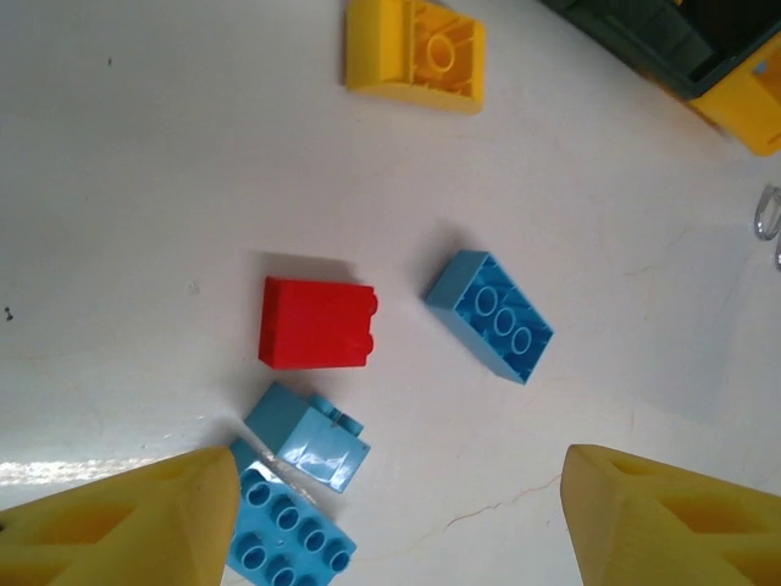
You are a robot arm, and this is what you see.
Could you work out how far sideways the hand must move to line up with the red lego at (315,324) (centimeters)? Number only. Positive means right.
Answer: -2.9
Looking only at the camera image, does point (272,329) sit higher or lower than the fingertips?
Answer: Higher.
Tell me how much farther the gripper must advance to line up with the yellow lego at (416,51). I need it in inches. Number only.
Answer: 5.2
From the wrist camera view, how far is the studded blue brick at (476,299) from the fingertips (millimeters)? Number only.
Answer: 122
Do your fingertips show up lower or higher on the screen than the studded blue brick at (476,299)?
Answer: Lower.
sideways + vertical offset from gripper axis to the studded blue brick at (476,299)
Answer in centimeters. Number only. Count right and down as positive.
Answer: [3.4, 2.0]
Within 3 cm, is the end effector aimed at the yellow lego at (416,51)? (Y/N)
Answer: N.
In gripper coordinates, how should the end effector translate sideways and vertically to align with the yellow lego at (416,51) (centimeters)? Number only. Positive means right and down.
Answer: [0.7, -7.6]
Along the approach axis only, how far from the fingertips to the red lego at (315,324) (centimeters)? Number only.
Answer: 8.1
